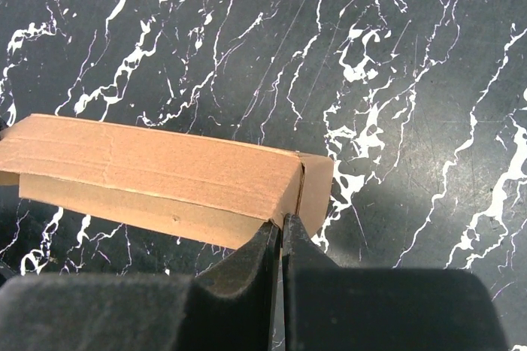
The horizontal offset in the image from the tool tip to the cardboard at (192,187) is 4.1 centimeters to the left.
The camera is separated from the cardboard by 15.0 centimeters.
